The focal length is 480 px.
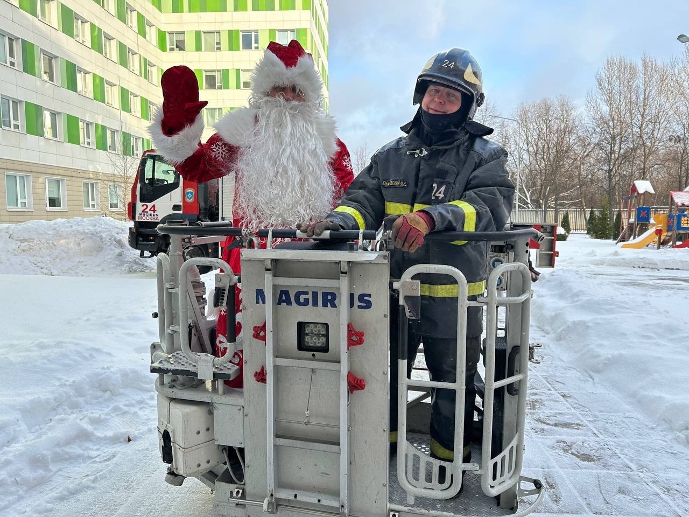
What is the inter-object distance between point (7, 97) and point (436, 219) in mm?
23031

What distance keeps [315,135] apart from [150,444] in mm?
2303

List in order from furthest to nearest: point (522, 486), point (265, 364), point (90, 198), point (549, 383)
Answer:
point (90, 198) → point (549, 383) → point (522, 486) → point (265, 364)

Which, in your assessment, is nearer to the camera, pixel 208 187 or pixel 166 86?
pixel 166 86

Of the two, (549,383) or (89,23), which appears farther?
(89,23)

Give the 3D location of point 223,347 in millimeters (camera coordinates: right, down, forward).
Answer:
(-626, 460, 2488)

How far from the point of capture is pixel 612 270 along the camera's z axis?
13.2 m

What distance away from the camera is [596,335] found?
18.3 feet

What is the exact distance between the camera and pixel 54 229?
12.9 meters

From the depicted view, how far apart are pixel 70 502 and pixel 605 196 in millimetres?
38399

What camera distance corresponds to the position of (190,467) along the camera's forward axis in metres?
2.04

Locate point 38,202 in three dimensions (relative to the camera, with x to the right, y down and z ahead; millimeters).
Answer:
(-13234, -2433, 20859)

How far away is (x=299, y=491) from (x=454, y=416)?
77cm

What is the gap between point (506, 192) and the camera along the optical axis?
7.25 feet

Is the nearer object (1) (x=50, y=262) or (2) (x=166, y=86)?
(2) (x=166, y=86)

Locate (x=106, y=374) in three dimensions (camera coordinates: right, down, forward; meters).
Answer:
(-1.97, 0.96, 4.00)

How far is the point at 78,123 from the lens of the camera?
2336 cm

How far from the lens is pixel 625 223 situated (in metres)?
25.2

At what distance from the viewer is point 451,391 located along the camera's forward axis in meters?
2.26

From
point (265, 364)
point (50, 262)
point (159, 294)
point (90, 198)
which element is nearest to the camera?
point (265, 364)

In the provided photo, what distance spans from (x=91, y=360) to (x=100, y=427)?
118 centimetres

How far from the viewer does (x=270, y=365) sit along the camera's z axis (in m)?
1.83

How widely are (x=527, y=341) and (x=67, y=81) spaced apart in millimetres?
26237
